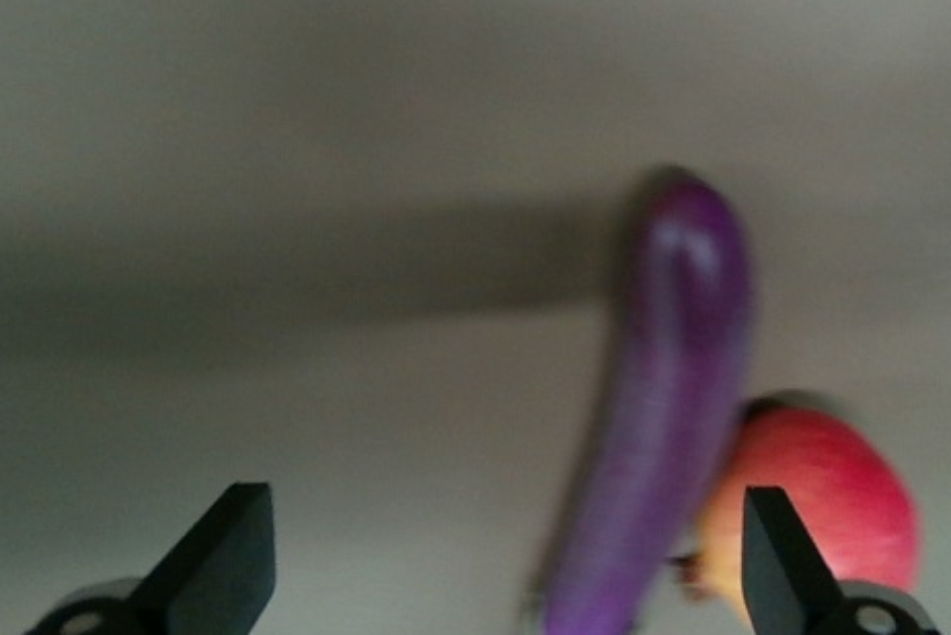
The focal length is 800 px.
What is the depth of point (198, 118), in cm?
19.3
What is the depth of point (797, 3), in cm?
22.8
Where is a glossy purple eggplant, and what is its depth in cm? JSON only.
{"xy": [685, 327], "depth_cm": 22.8}
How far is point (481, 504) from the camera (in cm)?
28.3
